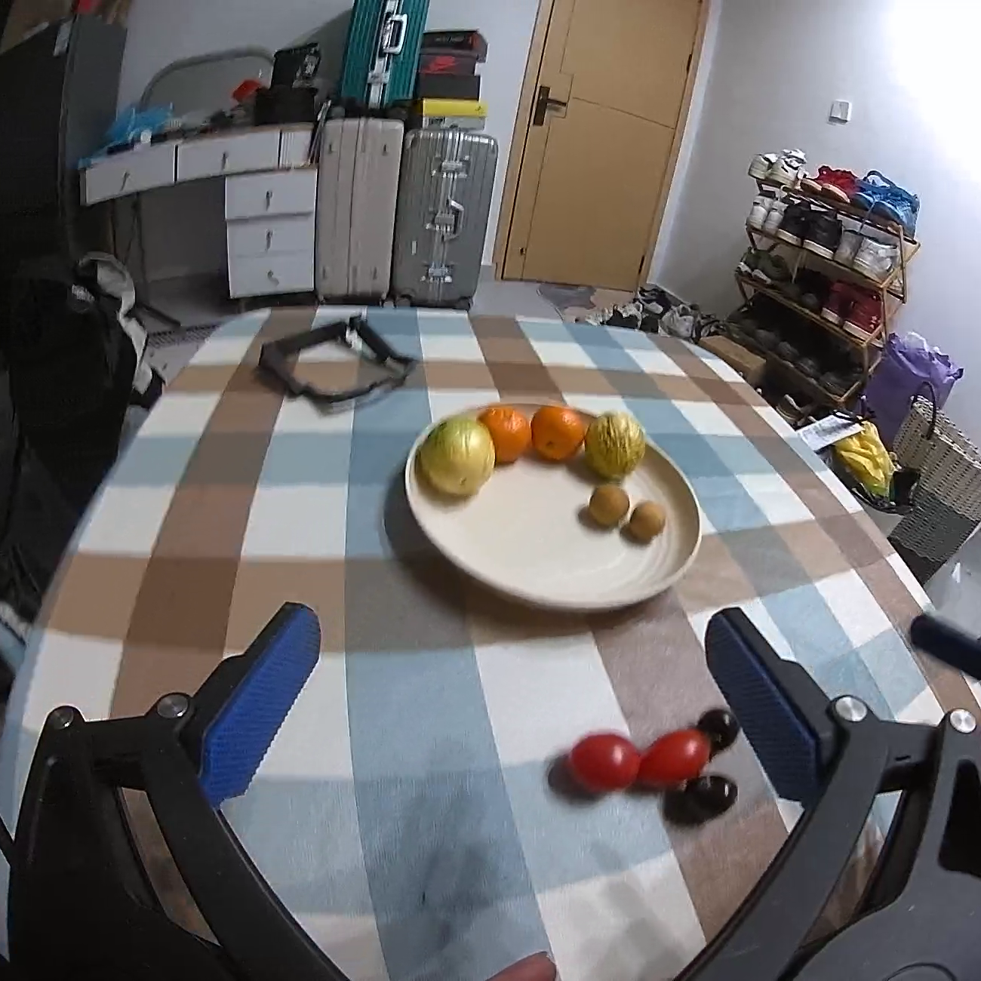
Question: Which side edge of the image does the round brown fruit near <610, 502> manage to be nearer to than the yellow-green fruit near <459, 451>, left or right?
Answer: Right.

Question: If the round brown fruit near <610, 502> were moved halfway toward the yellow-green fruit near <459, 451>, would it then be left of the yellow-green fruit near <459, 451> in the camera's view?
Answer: No.

